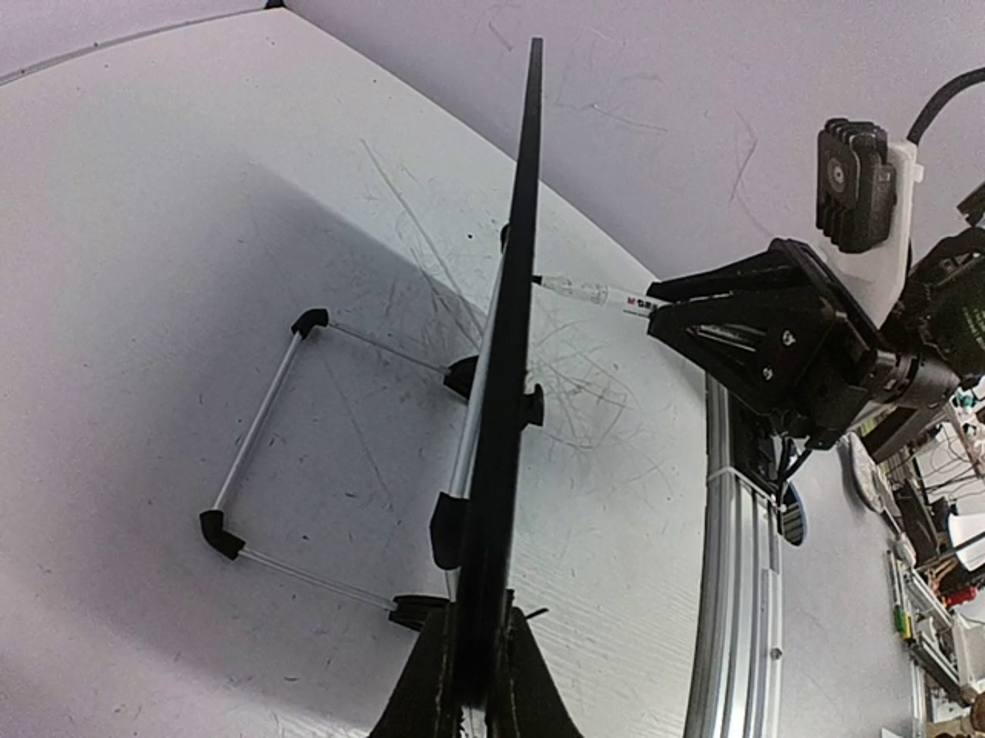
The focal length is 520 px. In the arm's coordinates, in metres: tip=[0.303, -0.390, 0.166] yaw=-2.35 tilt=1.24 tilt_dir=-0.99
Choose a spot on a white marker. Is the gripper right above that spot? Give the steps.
White marker: pixel (631, 303)
Going straight down, the gripper lands at: (296, 679)
Offset right in the image ≈ 0.080 m
Offset up in the image ≈ 0.144 m
Image right, in the arm's axes = (cos(yaw), sin(yaw)) = (cos(-2.35), sin(-2.35)) = (-0.703, -0.711)
Image up, in the arm's axes = (-sin(yaw), cos(yaw)) = (0.711, -0.703)
Move = offset right × image right + offset up × image up = 0.080 × (-0.703, -0.711) + 0.144 × (0.711, -0.703) = (0.046, -0.158) m
Goal = tip + move = (0.303, -0.390) + (0.046, -0.158) = (0.349, -0.548) m
Distance to move = √(0.046² + (-0.158)²) = 0.165 m
Lined up (within 0.02 m)? 0.165 ≥ 0.02, so no
